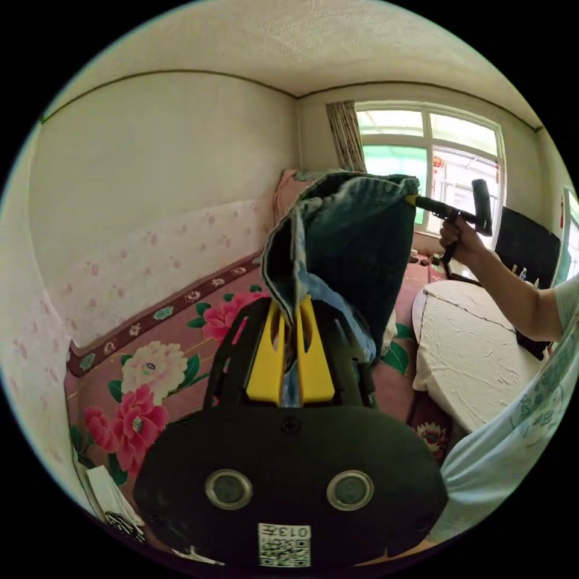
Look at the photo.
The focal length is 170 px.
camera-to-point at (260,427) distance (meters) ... 0.045
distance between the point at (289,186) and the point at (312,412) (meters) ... 1.971
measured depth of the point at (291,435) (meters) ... 0.043
